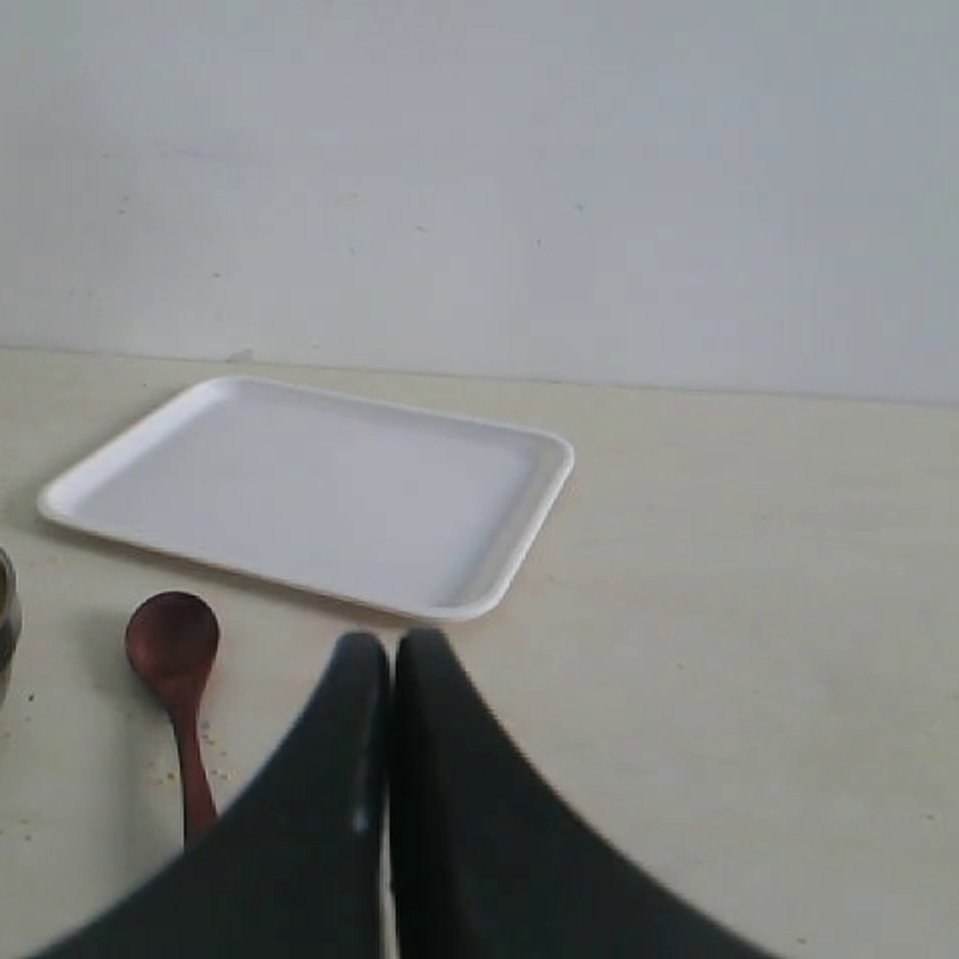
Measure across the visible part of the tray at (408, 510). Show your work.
True size ≈ 25.7 cm
Edge pixels: (94, 453), (534, 535)
Apparent size = sqrt((534 - 94)^2 + (535 - 453)^2) = 448 px
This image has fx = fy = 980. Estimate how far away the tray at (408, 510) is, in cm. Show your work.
Depth = focal length * true size / apparent size = 980 * 25.7 / 448 = 56.2 cm
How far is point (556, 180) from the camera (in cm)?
61.3
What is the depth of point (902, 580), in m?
0.48
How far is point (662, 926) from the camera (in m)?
0.06
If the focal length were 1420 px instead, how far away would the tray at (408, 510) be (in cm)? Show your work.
Depth = focal length * true size / apparent size = 1420 * 25.7 / 448 = 81.5 cm
